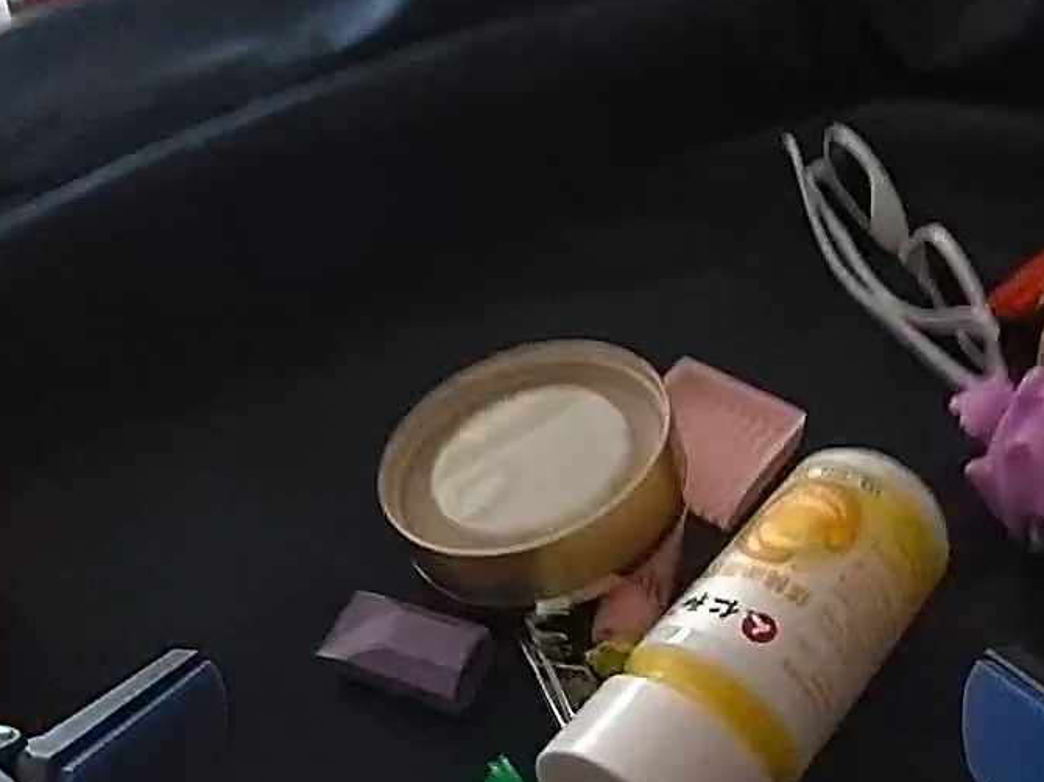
Operator: What's the round tin at pixel <527, 479>'s width?
Robot: It measures about 7.7 cm.
Operator: ok so the dark cloth at pixel <145, 262> and the purple faceted block at pixel <396, 648>, which one is further away from the camera in this shot
Robot: The dark cloth, it's more distant.
Operator: How far does the camera sit from the round tin at pixel <527, 479>?
Robot: Its depth is about 28.9 cm.
